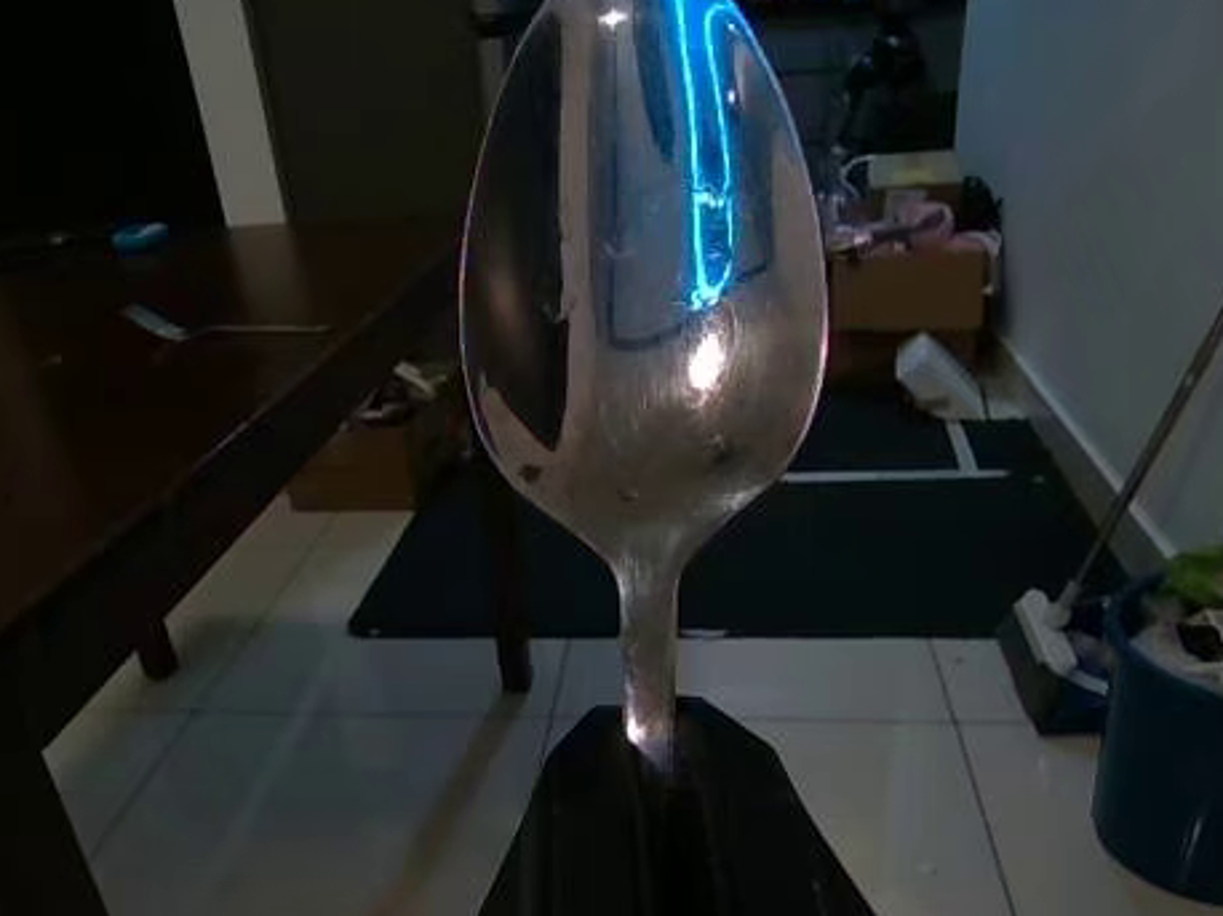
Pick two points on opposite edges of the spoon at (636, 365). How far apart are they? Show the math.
Actual size ≈ 4.0 cm
Opposite edges: (465, 365), (823, 365)
Size in the image = 823 - 465 = 358 px
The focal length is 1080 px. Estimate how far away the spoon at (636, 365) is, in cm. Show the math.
Distance from the camera = focal length × actual size / size in the image = 1080 × 4.0 / 358 = 12.1 cm
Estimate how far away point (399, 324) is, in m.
1.037
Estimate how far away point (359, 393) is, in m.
0.961
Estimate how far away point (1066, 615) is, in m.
1.561
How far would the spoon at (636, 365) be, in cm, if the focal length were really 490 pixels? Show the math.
Distance from the camera = focal length × actual size / size in the image = 490 × 4.0 / 358 = 5.5 cm
